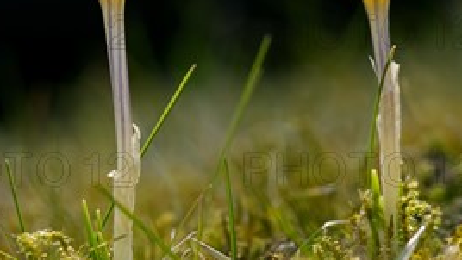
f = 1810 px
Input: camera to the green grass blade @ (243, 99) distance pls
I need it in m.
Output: 0.338 m
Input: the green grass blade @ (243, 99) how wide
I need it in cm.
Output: 0.2 cm
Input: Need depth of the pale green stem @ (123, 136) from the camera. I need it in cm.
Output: 31.8 cm
